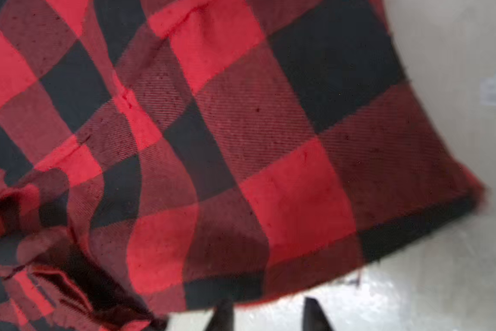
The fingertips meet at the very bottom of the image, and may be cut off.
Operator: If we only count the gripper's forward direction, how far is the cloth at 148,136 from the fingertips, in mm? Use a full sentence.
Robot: Looking down the gripper's axis, the fingertips are behind the cloth at 148,136 by 86 millimeters.
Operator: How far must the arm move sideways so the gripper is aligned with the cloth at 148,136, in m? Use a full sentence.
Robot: Measured sideways from the fingers, the position of the cloth at 148,136 is 0.064 meters to the left.
